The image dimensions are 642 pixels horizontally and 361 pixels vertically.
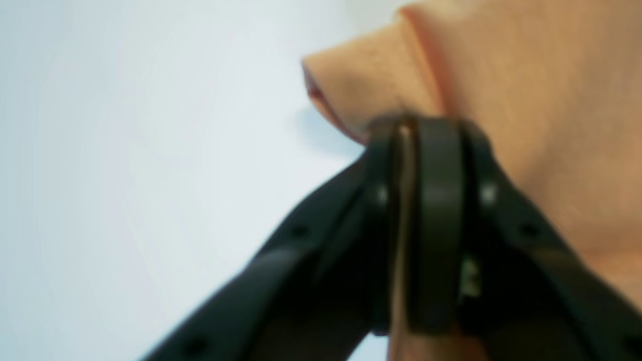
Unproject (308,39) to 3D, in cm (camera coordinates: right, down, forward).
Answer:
(-0.2, -3.5, 12.8)

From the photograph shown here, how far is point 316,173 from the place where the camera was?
0.131 meters

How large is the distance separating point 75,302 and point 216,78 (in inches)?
3.68

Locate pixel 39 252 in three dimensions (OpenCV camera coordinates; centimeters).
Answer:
(-9.3, 2.5, 19.1)

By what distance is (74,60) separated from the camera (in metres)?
0.173

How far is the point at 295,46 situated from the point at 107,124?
0.070 m

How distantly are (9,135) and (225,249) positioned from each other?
0.096 m

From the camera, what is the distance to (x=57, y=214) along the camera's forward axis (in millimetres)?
184

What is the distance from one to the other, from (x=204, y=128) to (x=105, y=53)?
0.141ft

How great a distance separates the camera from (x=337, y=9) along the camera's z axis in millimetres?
123

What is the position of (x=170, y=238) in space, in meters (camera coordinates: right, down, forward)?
(-0.042, 0.017, 0.158)

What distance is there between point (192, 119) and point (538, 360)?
11.3 centimetres

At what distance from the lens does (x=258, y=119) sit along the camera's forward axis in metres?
0.139

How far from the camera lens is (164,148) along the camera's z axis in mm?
157

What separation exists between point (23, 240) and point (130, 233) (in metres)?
0.053

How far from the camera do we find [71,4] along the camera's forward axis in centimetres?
17.2

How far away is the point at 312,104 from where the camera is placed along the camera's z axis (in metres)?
0.129

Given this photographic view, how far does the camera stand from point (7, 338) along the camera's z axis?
0.207m
